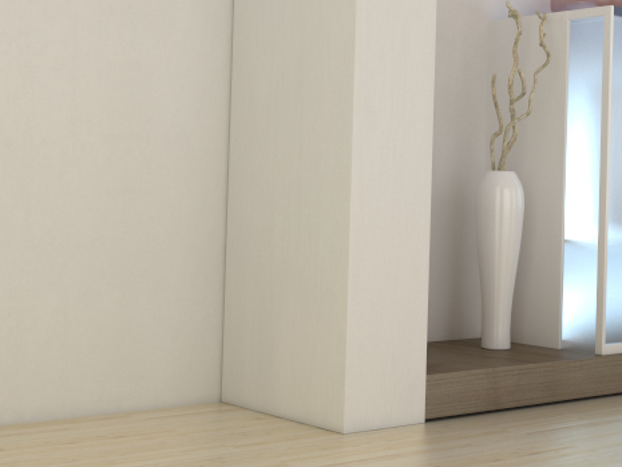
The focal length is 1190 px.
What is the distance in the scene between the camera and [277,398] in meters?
4.12

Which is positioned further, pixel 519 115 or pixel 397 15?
pixel 519 115

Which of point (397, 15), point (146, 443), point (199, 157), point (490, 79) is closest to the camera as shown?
point (146, 443)

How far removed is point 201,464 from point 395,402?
32.7 inches

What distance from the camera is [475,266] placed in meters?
5.16

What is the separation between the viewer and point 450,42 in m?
5.02

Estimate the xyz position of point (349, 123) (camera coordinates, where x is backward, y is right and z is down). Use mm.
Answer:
(-3818, 126, -354)

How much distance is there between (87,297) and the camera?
4075 mm

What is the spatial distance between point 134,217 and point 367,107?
0.92 meters

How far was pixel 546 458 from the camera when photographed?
11.5 ft

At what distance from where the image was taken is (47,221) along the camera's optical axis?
13.1 feet

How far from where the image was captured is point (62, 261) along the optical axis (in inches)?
158

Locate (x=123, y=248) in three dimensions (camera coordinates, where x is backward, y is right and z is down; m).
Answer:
(-4.15, -0.64, 0.05)

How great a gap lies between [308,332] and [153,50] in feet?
3.70

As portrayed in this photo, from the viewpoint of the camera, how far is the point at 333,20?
12.8 feet

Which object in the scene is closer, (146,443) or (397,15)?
(146,443)

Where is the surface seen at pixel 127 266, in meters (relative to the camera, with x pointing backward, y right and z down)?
(-4.16, -0.63, 0.11)

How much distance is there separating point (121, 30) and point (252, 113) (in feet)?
1.76

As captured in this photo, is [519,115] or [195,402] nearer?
[195,402]

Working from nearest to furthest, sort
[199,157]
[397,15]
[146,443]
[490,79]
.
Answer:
[146,443] → [397,15] → [199,157] → [490,79]

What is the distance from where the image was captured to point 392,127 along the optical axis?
3.91 meters

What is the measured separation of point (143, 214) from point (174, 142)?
0.92 feet

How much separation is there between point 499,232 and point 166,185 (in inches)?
53.4
